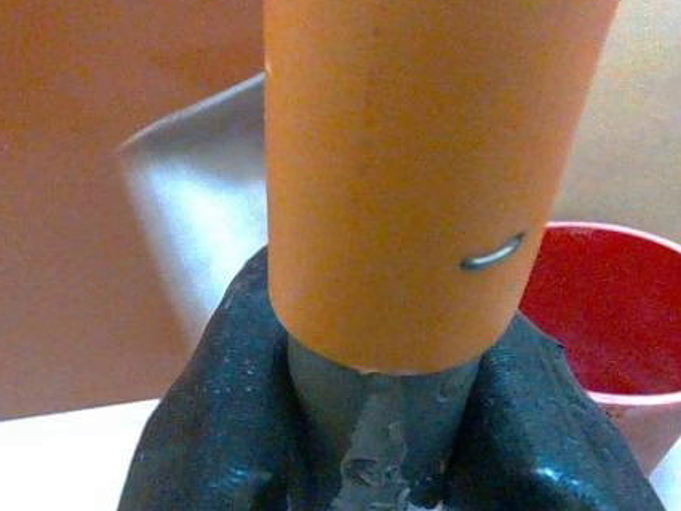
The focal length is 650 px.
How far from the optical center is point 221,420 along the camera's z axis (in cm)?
5.9

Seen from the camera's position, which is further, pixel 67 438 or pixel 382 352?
pixel 67 438

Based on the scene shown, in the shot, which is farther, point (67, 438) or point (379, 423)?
point (67, 438)

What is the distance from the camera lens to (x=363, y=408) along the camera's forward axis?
6.4cm

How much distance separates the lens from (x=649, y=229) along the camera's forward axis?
889mm

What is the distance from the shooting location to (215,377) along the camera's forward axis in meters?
0.063

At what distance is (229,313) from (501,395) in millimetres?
30

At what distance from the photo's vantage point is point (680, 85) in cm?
74.4

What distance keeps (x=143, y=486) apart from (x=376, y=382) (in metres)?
0.024

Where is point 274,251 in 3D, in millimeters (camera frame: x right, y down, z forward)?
(-6, 0, 61)

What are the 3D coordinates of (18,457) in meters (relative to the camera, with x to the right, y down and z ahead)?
(-0.459, 0.289, 0.898)

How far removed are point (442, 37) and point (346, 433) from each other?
0.129ft

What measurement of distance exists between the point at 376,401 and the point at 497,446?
12 mm

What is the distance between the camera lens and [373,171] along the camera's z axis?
2.32 inches

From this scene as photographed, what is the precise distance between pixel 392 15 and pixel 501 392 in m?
0.038

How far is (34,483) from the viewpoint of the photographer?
0.870 metres

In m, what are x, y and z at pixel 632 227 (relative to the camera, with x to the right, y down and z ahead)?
(0.386, -0.037, 0.880)

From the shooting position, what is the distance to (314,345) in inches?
2.44

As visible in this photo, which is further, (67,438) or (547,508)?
(67,438)

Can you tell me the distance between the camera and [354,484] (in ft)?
0.236
